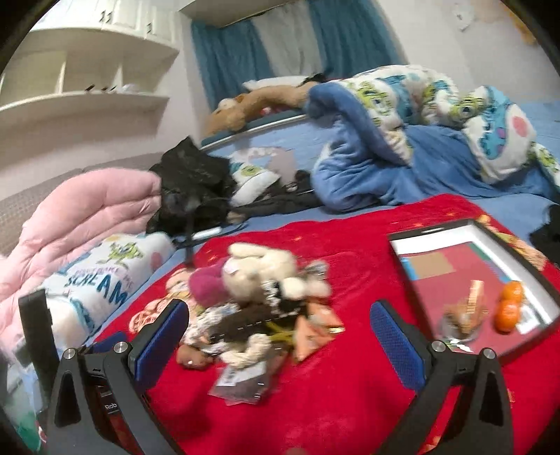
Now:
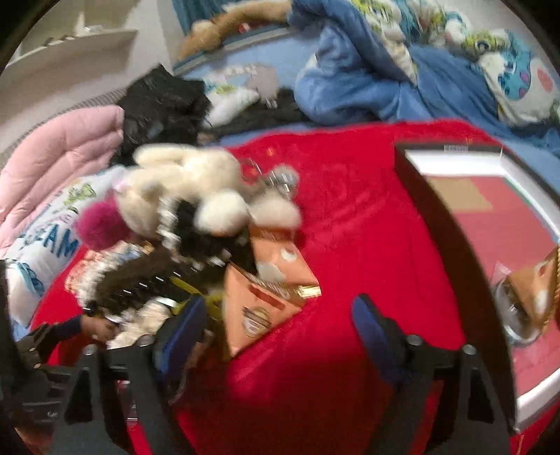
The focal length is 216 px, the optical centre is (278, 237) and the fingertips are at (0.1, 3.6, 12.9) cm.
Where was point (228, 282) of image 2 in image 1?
[298, 324]
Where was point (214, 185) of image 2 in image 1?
[286, 273]
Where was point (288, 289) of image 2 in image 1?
[326, 328]
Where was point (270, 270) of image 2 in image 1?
[317, 318]
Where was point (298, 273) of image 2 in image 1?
[331, 320]
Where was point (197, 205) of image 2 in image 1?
[279, 284]
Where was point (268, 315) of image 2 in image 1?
[318, 340]
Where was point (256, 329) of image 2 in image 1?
[312, 347]
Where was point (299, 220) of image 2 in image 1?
[329, 292]
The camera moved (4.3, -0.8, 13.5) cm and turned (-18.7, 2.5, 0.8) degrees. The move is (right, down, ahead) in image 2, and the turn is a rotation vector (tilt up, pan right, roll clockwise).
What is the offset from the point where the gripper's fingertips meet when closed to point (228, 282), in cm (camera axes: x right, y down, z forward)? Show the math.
Same point in image 1: (298, 324)
Lens distortion: small
Without the rotation = (298, 324) rotated by (18.7, -2.5, -0.8) degrees = (288, 249)
Shift in x = 288 - 228 = 60 px
Pixels from centre = 288 - 278 = 10 px
Depth = (focal length * move right - pixels from centre * move ahead) / shift = (216 * 4.3 - 10 * 13.5) / 60 = (928.8 - 135) / 60 = 793.8 / 60 = 13.2 cm
Right of the camera: about -3.2 cm
Down from the camera: about 2.9 cm
Offset = (right, down, depth) - fingertips = (-3.2, 2.9, 13.2) - (0.1, 3.6, 12.9) = (-3.3, -0.7, 0.3) cm
If I closed now, would that point be between the fingertips? maybe
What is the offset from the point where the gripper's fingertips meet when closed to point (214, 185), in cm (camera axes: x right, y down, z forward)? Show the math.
Same point in image 1: (286, 273)
Lens distortion: small
Without the rotation = (286, 273) rotated by (18.7, -2.5, -0.8) degrees = (276, 202)
Shift in x = 276 - 214 = 62 px
Pixels from centre = 276 - 278 = -2 px
Depth = (focal length * move right - pixels from centre * move ahead) / shift = (216 * 4.3 - (-2) * 13.5) / 62 = (928.8 - (-27)) / 62 = 955.8 / 62 = 15.4 cm
Right of the camera: about -4.9 cm
Down from the camera: about -3.9 cm
Offset = (right, down, depth) - fingertips = (-4.9, -3.9, 15.4) - (0.1, 3.6, 12.9) = (-5.0, -7.5, 2.5) cm
If I closed now, would that point be between the fingertips? no
